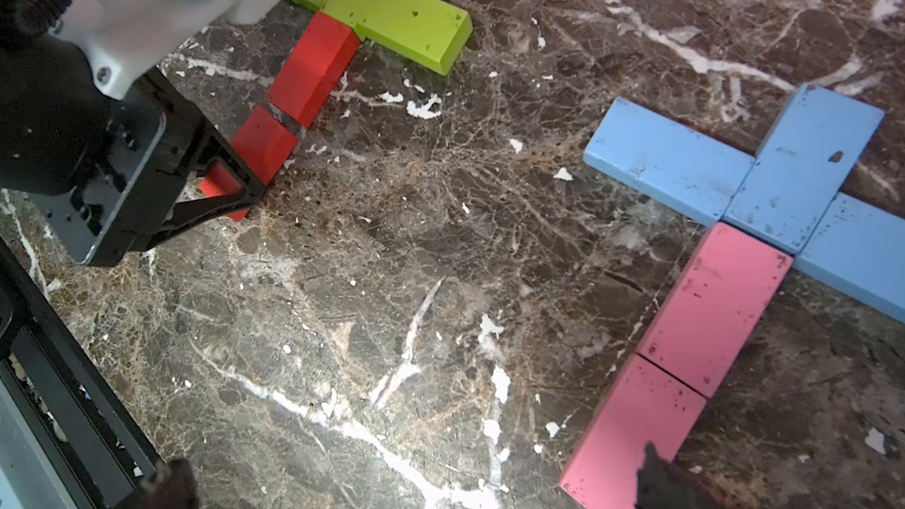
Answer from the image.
The remaining forward travel before the fingers are even with the pink block located at [705, 321] is 8 cm.
The sideways and vertical offset from the gripper's axis to the red block located at [329, 43] is 5 cm to the left and 6 cm up.
Measured sideways from the fingers, the position of the pink block located at [705, 321] is 12 cm to the right.
The approach-axis offset between the TCP and the red block located at [329, 43] is 22 cm.
